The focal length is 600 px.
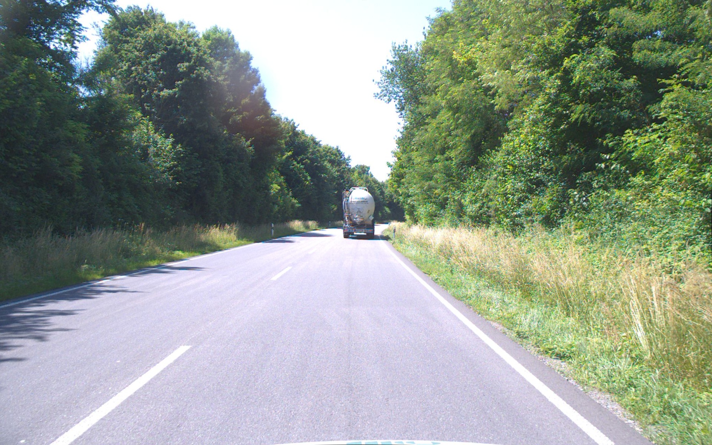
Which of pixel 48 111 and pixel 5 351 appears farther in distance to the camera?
pixel 48 111

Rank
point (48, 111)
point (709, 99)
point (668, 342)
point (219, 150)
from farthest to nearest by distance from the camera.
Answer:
point (219, 150) > point (48, 111) > point (709, 99) > point (668, 342)

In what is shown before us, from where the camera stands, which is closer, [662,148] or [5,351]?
[5,351]

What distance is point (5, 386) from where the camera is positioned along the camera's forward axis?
214 inches

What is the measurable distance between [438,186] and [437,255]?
22839 millimetres

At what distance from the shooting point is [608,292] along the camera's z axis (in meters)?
7.92

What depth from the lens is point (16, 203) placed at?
19.1m

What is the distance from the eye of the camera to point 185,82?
1492 inches

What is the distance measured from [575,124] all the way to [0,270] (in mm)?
15503

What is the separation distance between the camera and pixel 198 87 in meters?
39.3

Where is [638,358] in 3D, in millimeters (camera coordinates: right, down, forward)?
(2979, 1429, 6455)

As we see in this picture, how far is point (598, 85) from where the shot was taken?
1608cm

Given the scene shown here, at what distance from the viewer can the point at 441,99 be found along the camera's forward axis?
114 feet

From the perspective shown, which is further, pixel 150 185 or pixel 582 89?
pixel 150 185

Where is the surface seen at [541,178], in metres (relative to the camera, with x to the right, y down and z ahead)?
(5.86, -1.26, 19.50)

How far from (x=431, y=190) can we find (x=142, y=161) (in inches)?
791

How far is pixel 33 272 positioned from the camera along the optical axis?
46.7 feet

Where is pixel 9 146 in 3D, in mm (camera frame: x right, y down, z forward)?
(-12050, -2360, 20500)

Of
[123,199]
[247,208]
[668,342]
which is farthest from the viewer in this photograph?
[247,208]

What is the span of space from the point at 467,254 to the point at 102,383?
12.0m

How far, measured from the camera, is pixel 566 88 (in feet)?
58.4

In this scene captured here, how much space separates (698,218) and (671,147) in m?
2.32

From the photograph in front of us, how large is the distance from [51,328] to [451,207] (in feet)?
98.6
